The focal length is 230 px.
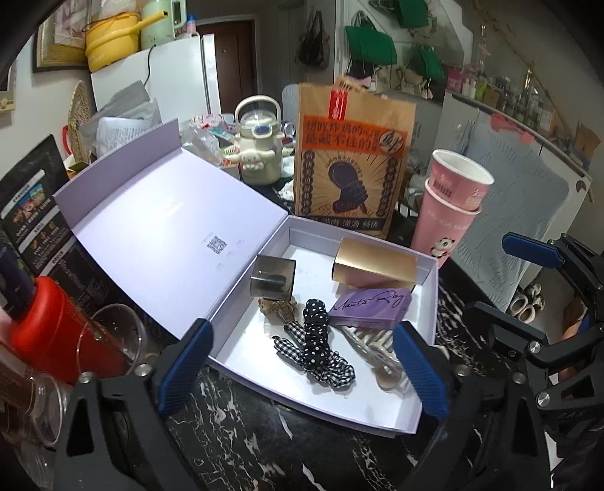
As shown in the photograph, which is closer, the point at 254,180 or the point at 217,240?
the point at 217,240

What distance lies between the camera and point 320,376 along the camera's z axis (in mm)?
211

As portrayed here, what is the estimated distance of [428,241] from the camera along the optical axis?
28.7cm

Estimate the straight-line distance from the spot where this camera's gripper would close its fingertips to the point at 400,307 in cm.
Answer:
13.1

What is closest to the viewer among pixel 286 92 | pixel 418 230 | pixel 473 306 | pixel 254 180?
pixel 473 306

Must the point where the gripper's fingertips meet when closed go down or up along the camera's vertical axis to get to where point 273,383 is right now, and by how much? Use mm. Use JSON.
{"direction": "down", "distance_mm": 104}

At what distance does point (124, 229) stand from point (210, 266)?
0.123 m

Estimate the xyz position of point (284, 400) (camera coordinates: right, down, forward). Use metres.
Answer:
(-0.016, 0.136, 0.188)

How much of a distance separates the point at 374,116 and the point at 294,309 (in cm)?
25.4

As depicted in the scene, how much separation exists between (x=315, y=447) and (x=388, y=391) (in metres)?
0.100

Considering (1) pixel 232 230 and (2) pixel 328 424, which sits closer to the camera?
(2) pixel 328 424

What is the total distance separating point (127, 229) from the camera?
0.219m

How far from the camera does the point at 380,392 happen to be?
213mm

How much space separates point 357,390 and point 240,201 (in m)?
0.279

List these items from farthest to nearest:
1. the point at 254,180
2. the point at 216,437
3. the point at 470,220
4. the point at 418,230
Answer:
the point at 254,180 → the point at 418,230 → the point at 470,220 → the point at 216,437

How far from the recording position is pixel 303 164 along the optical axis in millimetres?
286

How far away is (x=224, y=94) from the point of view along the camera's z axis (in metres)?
2.851

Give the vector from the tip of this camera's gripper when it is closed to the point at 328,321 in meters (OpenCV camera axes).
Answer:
(0.031, 0.038, 0.119)

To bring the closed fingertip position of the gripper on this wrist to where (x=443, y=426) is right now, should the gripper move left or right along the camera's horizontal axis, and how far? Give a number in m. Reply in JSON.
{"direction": "right", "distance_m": 0.041}

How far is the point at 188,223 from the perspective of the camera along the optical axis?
25.8cm

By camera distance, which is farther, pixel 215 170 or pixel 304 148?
pixel 215 170

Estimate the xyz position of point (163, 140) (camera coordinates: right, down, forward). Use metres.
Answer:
(-0.211, -0.176, 0.278)

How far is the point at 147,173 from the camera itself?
0.880 ft

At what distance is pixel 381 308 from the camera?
223mm

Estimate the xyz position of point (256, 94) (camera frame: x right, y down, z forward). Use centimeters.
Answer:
(-72.9, -260.8, 306.0)

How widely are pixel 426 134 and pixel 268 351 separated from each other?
7.397ft

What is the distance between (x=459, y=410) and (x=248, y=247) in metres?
0.262
